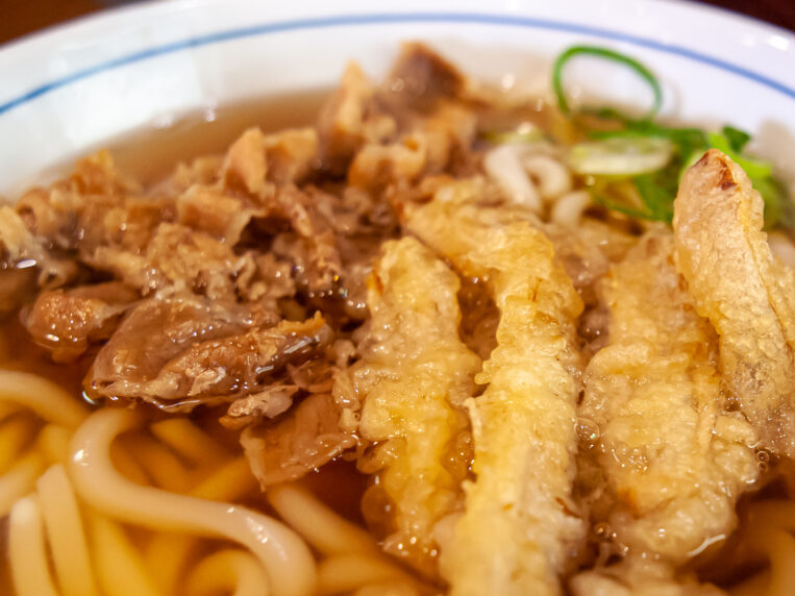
Looking at this picture, how long is the chopped green onion seen at (621, 156)? (in mm) It's 24 millimeters long.
Which one is more in the foreground, the fried burdock tempura strip seen at (512, 427) or the scallion slice seen at (606, 56)? The closer one is the fried burdock tempura strip.
Grasp planning: width of the chopped green onion seen at (621, 156)? (in mm) I'd say 9 millimeters.
the scallion slice seen at (606, 56) how wide
(in mm) 16 millimeters
